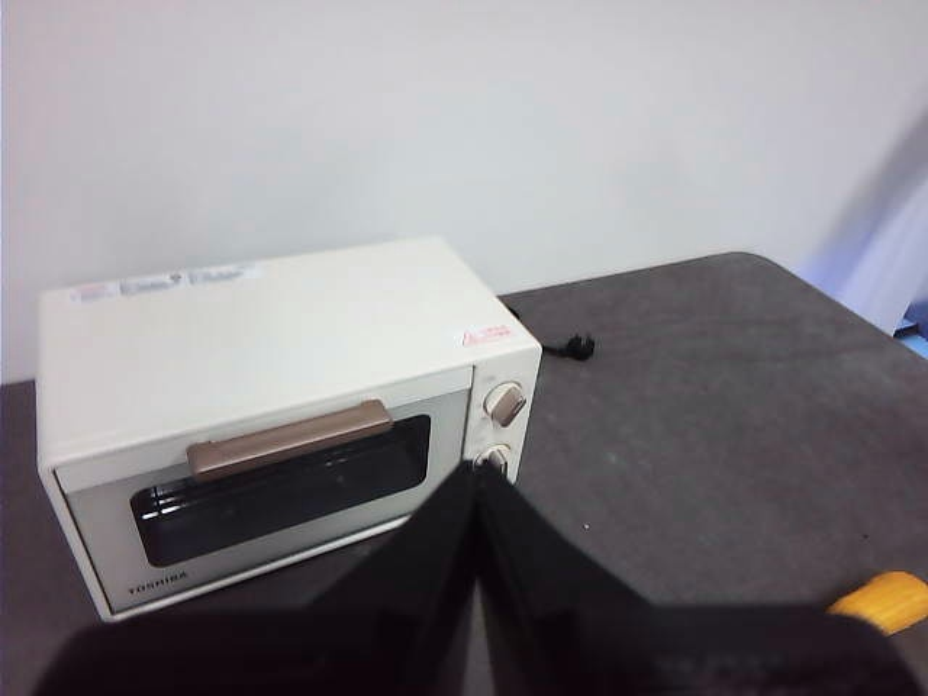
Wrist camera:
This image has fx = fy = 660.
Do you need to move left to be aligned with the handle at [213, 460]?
yes
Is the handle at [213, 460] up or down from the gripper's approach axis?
down
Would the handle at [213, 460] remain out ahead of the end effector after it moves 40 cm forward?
no
